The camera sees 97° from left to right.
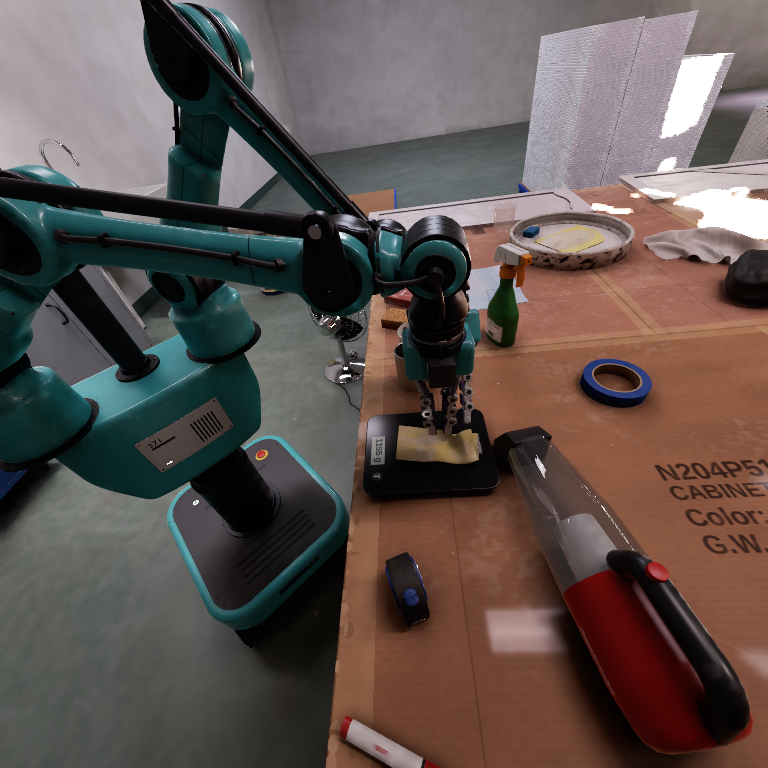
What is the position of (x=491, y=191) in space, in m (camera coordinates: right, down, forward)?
(1.314, -2.353, 4.138)

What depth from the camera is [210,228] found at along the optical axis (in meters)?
0.584

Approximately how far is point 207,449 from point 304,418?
0.949 m

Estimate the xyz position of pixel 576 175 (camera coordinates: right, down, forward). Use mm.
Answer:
(1556, -1685, 2736)

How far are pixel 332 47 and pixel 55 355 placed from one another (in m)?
8.333

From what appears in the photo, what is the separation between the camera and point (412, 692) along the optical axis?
0.378 metres

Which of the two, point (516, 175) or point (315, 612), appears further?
point (516, 175)

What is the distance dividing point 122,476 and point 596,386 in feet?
3.181

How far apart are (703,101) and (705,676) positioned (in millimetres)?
3716

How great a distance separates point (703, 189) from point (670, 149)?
6.354 ft

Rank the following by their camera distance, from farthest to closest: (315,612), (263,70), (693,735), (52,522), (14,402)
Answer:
(263,70) > (52,522) > (315,612) > (14,402) > (693,735)

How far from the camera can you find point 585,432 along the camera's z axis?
1.951 feet

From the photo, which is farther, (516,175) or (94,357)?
(516,175)

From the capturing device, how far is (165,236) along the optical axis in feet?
1.077

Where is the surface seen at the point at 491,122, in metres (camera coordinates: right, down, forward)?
(2.396, -5.828, 7.545)

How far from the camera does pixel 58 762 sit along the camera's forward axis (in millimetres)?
925

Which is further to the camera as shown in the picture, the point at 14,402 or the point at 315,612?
the point at 315,612

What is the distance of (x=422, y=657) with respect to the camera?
0.399 metres

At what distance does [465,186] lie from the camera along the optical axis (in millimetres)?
4441

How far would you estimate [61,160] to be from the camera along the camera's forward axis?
2.308 m

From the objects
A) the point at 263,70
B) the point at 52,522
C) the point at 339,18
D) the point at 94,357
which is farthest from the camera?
the point at 339,18

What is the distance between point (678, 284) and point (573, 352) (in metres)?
0.422

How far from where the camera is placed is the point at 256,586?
963mm
